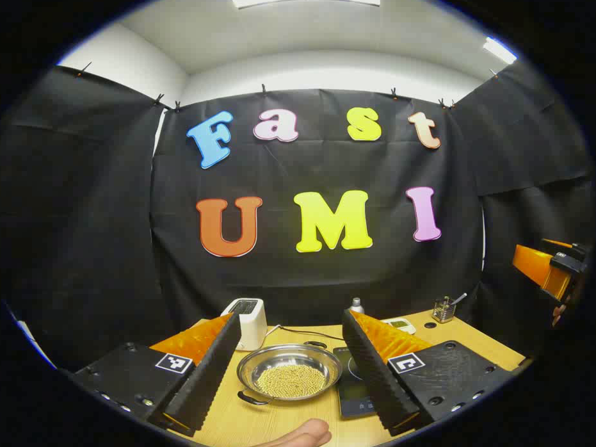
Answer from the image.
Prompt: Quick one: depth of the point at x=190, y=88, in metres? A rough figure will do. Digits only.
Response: 1.41

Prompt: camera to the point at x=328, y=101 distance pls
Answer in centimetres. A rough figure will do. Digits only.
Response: 98

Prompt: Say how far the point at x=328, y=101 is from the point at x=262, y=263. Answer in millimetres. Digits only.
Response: 1056

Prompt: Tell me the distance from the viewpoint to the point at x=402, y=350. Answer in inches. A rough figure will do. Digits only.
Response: 3

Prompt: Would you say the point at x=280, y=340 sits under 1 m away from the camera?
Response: Yes.

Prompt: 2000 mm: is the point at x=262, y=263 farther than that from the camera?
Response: No.

